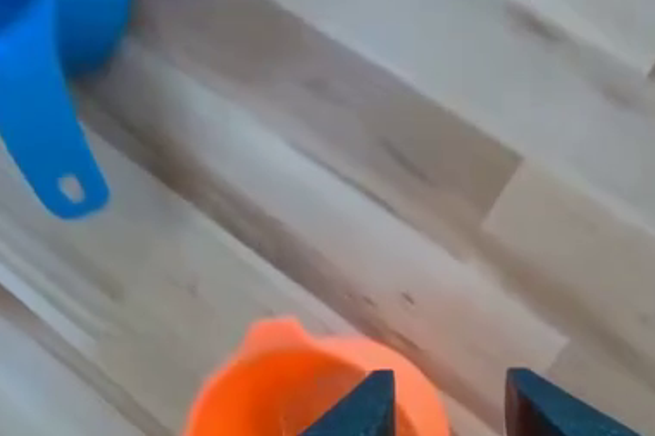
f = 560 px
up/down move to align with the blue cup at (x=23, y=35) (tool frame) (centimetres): up 7
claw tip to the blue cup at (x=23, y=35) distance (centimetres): 21
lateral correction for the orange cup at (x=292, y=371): left
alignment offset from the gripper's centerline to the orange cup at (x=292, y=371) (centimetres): left 5, down 4
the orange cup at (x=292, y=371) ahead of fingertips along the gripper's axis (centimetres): 7
